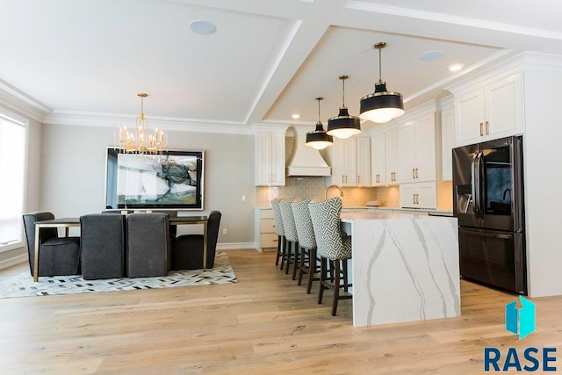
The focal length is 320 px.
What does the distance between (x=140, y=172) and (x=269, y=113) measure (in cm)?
265

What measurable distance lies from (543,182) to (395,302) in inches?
85.4

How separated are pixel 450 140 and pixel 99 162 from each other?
236 inches

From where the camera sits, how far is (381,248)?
268cm

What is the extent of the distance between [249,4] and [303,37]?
655mm

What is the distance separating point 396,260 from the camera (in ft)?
8.88

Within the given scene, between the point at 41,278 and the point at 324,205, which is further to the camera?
the point at 41,278

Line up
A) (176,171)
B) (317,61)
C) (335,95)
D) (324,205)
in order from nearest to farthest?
(324,205) → (317,61) → (335,95) → (176,171)

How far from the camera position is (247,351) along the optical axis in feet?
7.13

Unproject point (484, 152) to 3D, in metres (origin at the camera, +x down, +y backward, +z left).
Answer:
(-0.40, -3.70, -2.34)

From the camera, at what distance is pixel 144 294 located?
11.5 ft

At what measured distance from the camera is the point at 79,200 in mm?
5875

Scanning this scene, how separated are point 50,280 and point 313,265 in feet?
10.7

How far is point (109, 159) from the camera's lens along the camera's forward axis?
5945 mm

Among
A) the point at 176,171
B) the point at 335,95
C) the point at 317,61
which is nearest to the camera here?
the point at 317,61

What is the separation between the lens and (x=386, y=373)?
6.23 ft

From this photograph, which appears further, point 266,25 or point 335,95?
point 335,95

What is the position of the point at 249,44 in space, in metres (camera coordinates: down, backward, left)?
(-1.45, -3.26, 0.32)

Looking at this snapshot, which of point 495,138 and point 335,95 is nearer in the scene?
point 495,138

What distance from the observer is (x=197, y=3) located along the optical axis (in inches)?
97.7

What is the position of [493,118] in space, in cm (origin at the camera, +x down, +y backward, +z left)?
(-79, -369, -243)

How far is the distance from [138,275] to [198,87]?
264 cm

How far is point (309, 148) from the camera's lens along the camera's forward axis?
22.0 feet
